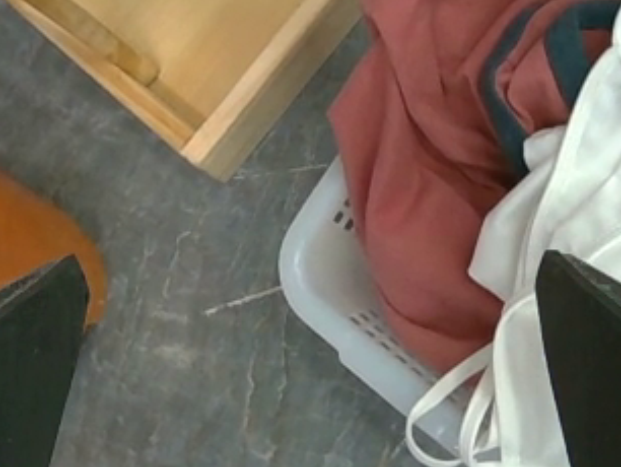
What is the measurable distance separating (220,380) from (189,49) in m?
0.236

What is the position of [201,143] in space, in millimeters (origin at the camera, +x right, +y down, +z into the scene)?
(-69, -58, 505)

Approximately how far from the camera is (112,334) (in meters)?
0.562

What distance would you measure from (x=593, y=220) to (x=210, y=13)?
35.1 centimetres

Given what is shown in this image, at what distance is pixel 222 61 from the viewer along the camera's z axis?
1.858 ft

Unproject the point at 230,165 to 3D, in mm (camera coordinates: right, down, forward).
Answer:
(-54, -47, 540)

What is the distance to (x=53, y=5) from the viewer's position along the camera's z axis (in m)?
0.453

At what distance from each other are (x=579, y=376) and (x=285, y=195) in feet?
1.379

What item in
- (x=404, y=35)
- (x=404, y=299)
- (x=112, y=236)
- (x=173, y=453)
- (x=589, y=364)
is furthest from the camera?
(x=112, y=236)

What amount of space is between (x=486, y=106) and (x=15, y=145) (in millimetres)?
391

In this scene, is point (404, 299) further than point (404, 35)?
Yes

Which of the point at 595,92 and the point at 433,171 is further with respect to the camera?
the point at 433,171

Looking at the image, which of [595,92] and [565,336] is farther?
[595,92]

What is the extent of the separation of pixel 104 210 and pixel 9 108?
126 millimetres

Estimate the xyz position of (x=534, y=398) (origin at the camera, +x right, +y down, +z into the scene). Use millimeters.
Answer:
(96, 70, 343)

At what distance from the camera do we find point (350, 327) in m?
0.409

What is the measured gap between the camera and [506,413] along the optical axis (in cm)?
35.1

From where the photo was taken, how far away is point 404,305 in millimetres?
408

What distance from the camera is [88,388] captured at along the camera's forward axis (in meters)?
0.561

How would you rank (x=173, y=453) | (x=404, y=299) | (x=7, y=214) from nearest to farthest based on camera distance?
(x=404, y=299) < (x=7, y=214) < (x=173, y=453)

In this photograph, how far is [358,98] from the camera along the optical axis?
0.390 meters

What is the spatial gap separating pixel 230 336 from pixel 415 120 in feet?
0.713

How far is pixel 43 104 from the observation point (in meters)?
0.612
